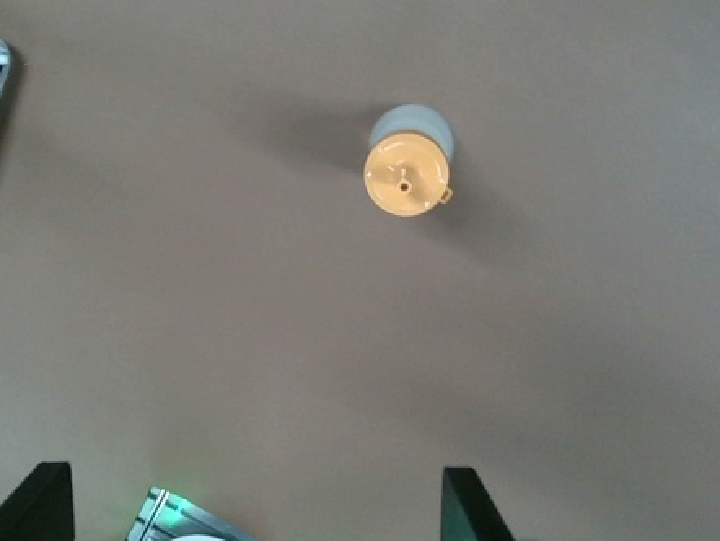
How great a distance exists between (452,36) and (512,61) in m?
0.053

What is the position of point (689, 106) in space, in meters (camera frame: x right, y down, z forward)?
(0.261, -0.131, 0.519)

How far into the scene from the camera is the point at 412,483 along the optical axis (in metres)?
0.653

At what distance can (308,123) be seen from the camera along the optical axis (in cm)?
55.1

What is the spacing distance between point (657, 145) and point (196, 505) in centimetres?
58.0

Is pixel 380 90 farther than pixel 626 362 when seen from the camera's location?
No

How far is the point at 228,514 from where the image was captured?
0.690 m

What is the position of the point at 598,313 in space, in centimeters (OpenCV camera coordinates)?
(21.0, 3.7, 57.8)

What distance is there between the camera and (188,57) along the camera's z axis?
543 millimetres

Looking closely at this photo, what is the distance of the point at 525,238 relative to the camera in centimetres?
56.4

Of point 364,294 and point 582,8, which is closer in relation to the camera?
point 582,8

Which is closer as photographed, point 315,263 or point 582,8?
point 582,8

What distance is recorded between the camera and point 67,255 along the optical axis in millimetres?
614

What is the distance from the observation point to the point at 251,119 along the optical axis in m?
0.555

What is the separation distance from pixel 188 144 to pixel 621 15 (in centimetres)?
37.7

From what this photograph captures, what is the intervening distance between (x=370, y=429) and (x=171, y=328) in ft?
0.735

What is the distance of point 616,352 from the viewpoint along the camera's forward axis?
588 millimetres

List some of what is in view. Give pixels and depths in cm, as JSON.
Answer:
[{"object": "table", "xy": [251, 499], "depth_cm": 68.1}]
